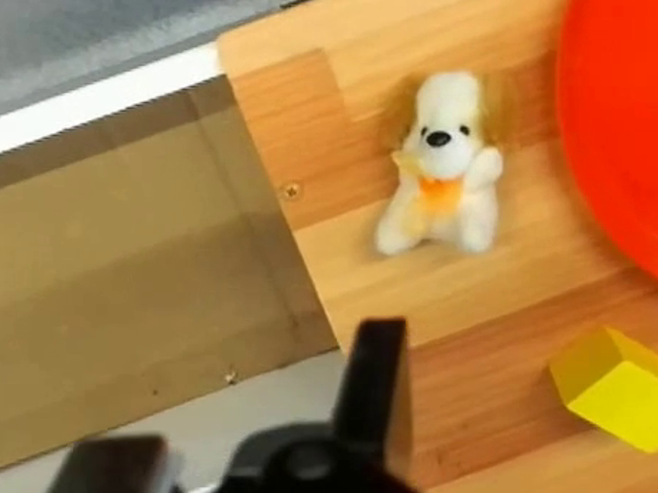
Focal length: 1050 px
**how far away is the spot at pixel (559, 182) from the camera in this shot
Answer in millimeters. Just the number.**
392

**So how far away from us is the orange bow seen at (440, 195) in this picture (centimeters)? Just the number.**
36.7

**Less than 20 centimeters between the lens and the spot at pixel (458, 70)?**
Nope.

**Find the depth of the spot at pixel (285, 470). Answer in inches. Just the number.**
4.4

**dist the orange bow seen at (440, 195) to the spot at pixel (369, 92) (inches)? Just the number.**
2.0

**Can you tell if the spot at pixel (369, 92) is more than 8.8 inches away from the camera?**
Yep.

